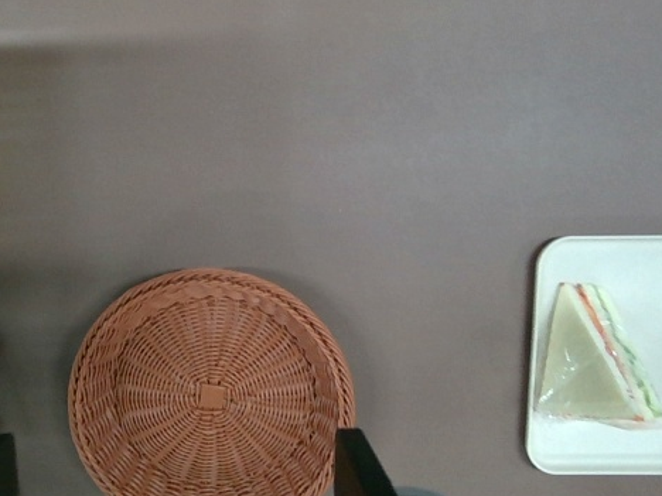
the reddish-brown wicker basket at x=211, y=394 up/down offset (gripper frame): Down by 175 mm.
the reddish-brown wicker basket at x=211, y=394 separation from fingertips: 447 mm.
